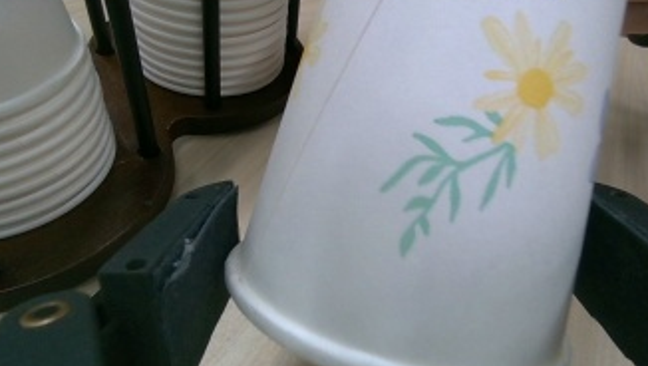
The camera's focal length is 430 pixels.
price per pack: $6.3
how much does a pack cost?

a pack costs $6.3.

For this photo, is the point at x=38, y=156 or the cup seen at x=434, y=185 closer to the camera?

the cup seen at x=434, y=185

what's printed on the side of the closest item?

a yellow flower with green leaves

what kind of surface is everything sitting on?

it looks like a light, pale wood-toned tabletop.

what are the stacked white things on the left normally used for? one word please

drinking

